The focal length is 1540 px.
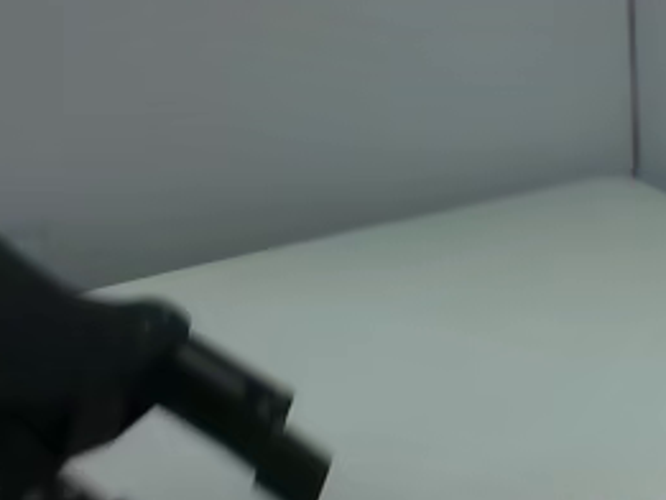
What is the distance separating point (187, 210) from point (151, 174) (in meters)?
0.029

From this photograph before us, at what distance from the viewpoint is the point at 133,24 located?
83.8cm

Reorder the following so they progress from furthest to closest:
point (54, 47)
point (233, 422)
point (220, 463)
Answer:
point (54, 47) > point (220, 463) > point (233, 422)

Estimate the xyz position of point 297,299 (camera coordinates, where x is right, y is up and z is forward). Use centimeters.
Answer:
(-1.8, -2.5, 78.8)

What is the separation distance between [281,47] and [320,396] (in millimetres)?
257

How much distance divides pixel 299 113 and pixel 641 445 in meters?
0.348

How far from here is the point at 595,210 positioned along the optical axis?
0.865 metres

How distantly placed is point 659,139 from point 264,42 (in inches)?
9.46

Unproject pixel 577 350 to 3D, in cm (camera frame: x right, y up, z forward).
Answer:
(11.0, -4.5, 68.8)

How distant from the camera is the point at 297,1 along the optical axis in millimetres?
855

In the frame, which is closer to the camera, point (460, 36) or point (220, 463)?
point (220, 463)

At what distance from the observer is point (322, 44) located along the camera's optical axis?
86.7cm

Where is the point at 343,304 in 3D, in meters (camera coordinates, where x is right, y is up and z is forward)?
(0.005, -0.028, 0.774)

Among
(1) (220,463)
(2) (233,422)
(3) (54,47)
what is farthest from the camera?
(3) (54,47)

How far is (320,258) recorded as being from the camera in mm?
842

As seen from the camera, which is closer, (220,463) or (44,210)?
(220,463)

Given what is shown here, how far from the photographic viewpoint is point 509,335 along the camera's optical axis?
716mm

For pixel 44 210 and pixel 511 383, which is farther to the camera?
pixel 44 210

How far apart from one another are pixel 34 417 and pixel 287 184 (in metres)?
0.499

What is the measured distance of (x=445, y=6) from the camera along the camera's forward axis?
0.877 meters

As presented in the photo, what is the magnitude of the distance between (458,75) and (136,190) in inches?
7.69

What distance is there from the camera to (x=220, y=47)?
85.3cm

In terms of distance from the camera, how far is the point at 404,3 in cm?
87.1
